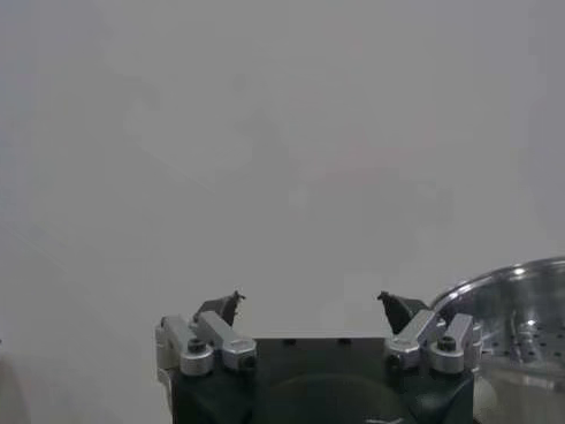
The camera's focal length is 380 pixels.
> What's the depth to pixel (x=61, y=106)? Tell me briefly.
Approximately 59.0 cm.
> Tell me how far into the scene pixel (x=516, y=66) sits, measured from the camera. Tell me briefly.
Its depth is about 55.6 cm.
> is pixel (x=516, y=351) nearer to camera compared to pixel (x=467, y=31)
Yes.
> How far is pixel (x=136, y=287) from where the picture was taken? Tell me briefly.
That's 61.4 cm.
